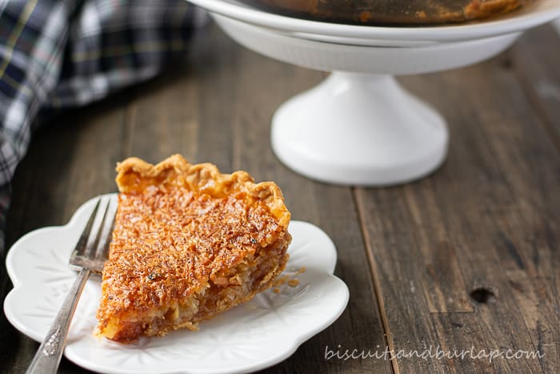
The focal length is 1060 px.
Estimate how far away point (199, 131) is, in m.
0.756
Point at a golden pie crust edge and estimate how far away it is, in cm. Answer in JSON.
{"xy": [201, 182], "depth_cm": 60.8}
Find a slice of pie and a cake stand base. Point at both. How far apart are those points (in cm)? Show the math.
Slice of pie: pixel (187, 246), depth ≈ 56.5 cm
Cake stand base: pixel (359, 133), depth ≈ 70.7 cm
Gap across the image ≈ 12.3 cm
Depth gap = 70.7 - 56.5 = 14.2 cm
Straight-line distance = √(gap across the image² + depth gap²) = √(12.3² + 14.2²) = 18.8 cm
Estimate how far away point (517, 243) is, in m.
0.654
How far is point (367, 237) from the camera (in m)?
0.655
